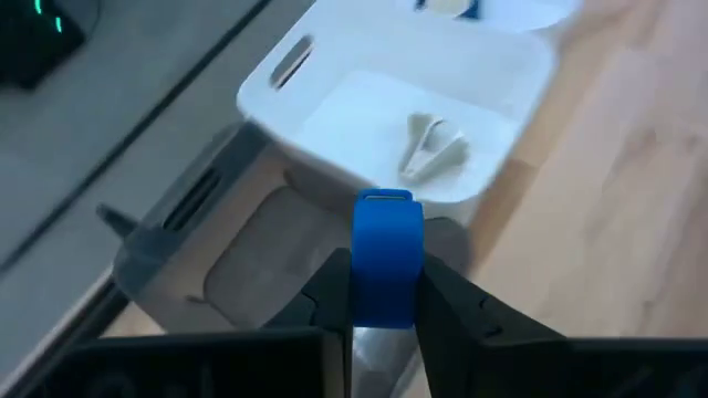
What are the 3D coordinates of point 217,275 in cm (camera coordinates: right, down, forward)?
(-11.4, 6.0, 29.3)

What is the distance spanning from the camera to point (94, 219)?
148.2cm

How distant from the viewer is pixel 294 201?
0.310 metres

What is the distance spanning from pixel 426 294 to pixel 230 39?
202.5cm

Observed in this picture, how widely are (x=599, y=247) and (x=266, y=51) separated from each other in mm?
1735

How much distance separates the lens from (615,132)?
0.915 feet

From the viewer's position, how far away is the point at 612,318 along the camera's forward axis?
0.735 feet

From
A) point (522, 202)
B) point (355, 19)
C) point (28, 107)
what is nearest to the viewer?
point (522, 202)

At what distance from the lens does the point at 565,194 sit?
0.266 m

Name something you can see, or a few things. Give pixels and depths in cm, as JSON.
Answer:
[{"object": "small blue stapler", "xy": [386, 260], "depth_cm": 8.9}, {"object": "grey bin", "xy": [210, 260], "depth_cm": 29.4}]

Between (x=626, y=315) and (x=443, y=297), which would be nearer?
(x=443, y=297)

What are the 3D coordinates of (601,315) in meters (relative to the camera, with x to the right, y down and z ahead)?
(0.156, 0.072, 0.226)

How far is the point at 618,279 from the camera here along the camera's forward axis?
0.765ft

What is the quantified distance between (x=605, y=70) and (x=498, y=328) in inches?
13.30

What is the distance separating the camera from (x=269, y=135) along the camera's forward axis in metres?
0.275

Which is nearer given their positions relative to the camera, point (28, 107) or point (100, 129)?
point (100, 129)

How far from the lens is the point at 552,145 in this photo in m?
0.285

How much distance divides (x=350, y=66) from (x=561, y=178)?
0.705ft
